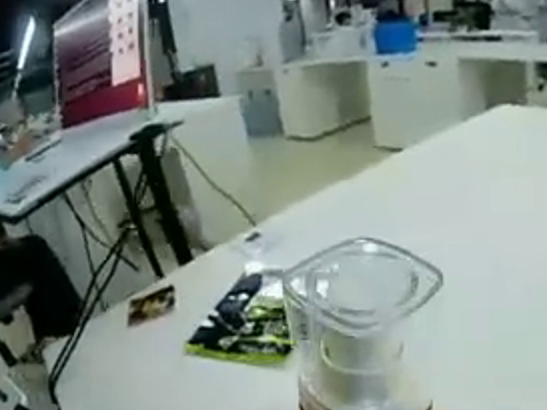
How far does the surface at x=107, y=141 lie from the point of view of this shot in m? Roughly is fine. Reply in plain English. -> The camera is 0.6 m from the surface at x=107, y=141.
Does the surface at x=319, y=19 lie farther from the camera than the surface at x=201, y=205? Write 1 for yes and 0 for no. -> 1
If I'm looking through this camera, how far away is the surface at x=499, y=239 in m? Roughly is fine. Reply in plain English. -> I'd say 0.4 m.
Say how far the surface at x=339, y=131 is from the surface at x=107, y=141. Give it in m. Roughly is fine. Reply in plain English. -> approx 3.6 m
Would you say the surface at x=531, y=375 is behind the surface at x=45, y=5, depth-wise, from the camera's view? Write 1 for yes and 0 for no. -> 0
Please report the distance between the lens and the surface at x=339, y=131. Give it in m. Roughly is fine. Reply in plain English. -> Depth: 4.0 m.
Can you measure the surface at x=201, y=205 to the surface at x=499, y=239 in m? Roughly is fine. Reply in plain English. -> 1.8 m or so.
